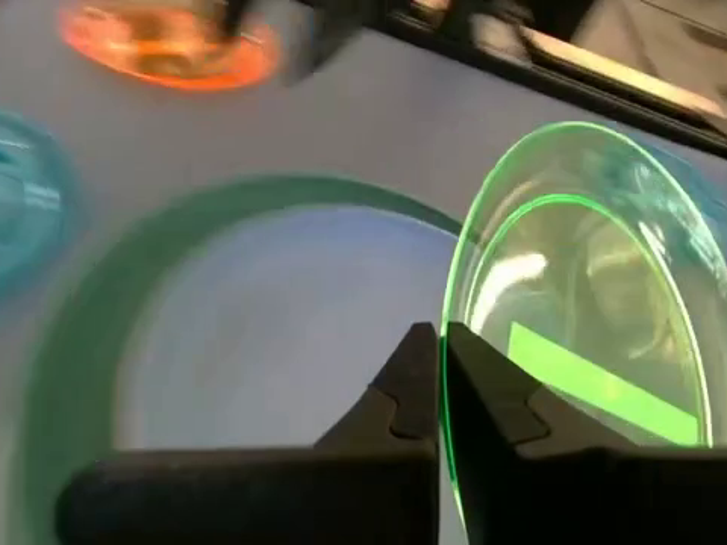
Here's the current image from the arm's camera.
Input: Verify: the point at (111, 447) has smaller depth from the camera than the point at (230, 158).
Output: yes
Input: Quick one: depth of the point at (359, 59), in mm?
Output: The camera is 473 millimeters from the point at (359, 59).
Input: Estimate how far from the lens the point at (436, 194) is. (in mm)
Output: Somewhere near 374 millimeters.
